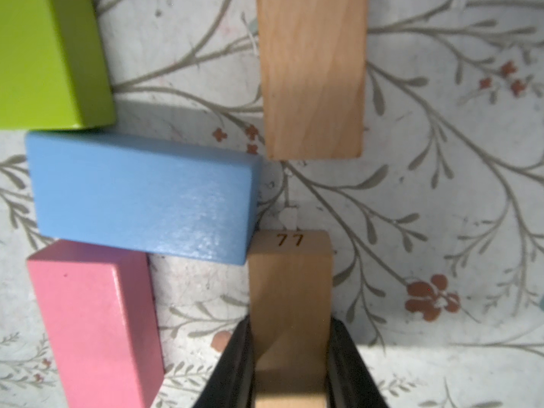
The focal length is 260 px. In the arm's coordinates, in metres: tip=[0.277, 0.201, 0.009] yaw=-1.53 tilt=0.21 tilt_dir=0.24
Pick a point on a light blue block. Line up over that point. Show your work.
Light blue block: pixel (141, 197)
Spot straight below the gripper: (296, 334)
Offset right in the picture ≈ -0.042 m
Offset up in the picture ≈ 0.053 m
Picture right, in the arm's axes = (cos(yaw), sin(yaw)) = (cos(-1.53), sin(-1.53)) = (0.041, -0.999)
Picture up, in the arm's axes = (-sin(yaw), cos(yaw)) = (0.999, 0.041)
Move = offset right · picture right + offset up · picture up = -0.042 · (0.041, -0.999) + 0.053 · (0.999, 0.041) = (0.051, 0.044) m
Target = tip + move = (0.277, 0.201) + (0.051, 0.044) = (0.328, 0.245) m
Distance to move = √(0.051² + 0.044²) = 0.067 m
Lined up before moving (within 0.02 m)? 0.067 ≥ 0.02, so no
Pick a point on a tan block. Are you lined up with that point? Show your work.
Tan block: pixel (289, 280)
Spot straight below the gripper: (296, 334)
Offset right in the picture ≈ -0.002 m
Offset up in the picture ≈ 0.029 m
Picture right, in the arm's axes = (cos(yaw), sin(yaw)) = (cos(-1.53), sin(-1.53)) = (0.041, -0.999)
Picture up, in the arm's axes = (-sin(yaw), cos(yaw)) = (0.999, 0.041)
Move = offset right · picture right + offset up · picture up = -0.002 · (0.041, -0.999) + 0.029 · (0.999, 0.041) = (0.029, 0.003) m
Target = tip + move = (0.277, 0.201) + (0.029, 0.003) = (0.306, 0.204) m
Distance to move = √(0.029² + 0.003²) = 0.029 m
Lined up (within 0.02 m)? 0.029 ≥ 0.02, so no
